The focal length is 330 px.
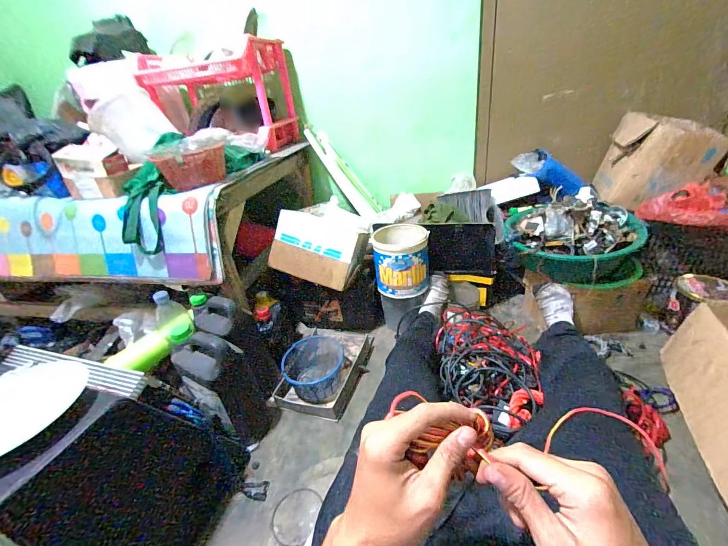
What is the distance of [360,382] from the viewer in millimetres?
1024

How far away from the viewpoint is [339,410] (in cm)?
91.7

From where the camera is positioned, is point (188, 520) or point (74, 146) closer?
point (188, 520)

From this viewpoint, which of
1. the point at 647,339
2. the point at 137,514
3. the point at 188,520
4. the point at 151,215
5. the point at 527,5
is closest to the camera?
the point at 137,514

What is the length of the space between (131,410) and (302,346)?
1.694 ft

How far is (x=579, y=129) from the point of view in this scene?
128.9cm

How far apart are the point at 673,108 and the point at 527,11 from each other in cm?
62.4

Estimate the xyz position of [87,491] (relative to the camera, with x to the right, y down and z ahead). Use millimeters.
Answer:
(-473, 374, 568)

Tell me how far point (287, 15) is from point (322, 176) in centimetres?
60.7

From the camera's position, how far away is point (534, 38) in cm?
116.5

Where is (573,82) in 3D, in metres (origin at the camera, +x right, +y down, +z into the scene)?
(0.773, -0.702, 1.223)

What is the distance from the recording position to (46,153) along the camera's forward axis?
921 millimetres

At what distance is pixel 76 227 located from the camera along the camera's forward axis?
915 mm

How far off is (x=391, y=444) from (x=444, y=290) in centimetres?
88.3

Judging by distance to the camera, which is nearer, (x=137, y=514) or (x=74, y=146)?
(x=137, y=514)

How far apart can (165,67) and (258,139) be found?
400 mm

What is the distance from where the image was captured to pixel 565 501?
0.213 meters

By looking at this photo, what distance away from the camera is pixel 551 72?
1.221 metres

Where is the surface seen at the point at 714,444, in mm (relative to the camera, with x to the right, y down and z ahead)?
(672, 330, 636)

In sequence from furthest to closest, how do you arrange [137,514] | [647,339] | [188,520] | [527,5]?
[527,5]
[647,339]
[188,520]
[137,514]

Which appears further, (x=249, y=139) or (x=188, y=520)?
(x=249, y=139)

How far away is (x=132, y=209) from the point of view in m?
0.864

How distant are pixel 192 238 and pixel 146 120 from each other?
459 mm
